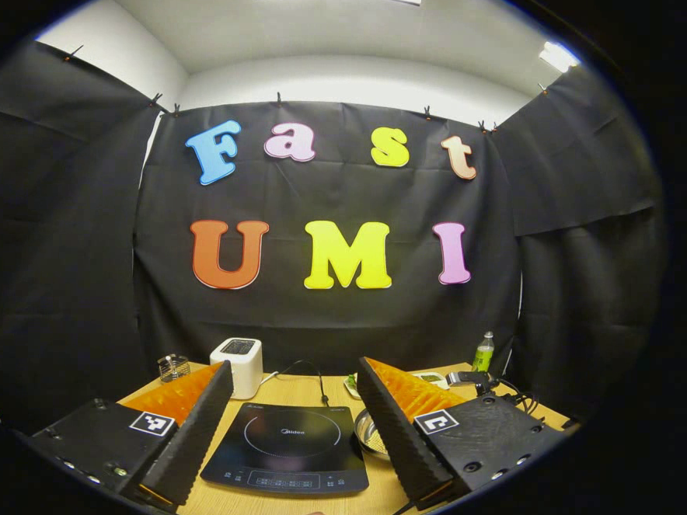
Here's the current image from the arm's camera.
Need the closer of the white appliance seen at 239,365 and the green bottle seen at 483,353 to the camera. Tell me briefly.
The white appliance is closer.
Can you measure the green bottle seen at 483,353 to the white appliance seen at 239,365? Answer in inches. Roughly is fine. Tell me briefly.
The distance is about 28 in.
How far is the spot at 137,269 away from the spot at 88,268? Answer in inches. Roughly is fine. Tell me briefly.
Somewhere around 9 in.
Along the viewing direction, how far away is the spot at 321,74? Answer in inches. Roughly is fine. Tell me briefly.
About 57 in.
